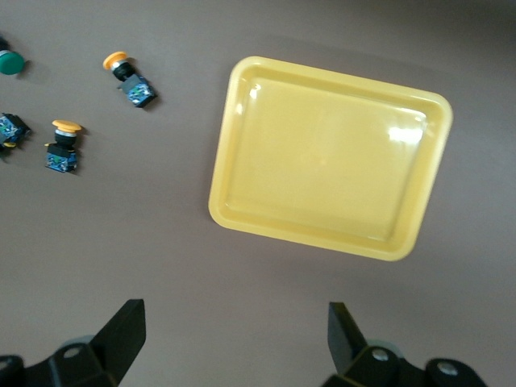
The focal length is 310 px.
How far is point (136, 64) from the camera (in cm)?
49.1
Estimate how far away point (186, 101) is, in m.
0.50
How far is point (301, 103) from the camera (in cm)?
48.8
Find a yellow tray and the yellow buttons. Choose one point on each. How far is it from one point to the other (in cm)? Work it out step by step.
Yellow tray: at (322, 154), depth ≈ 50.1 cm
Yellow buttons: at (63, 147), depth ≈ 49.6 cm
Gap in the image plane ≈ 41.6 cm
Depth gap = 50.1 − 49.6 = 0.5 cm
Total distance = √(gap in the image plane² + depth gap²) = √(41.6² + 0.5²) = 41.6 cm
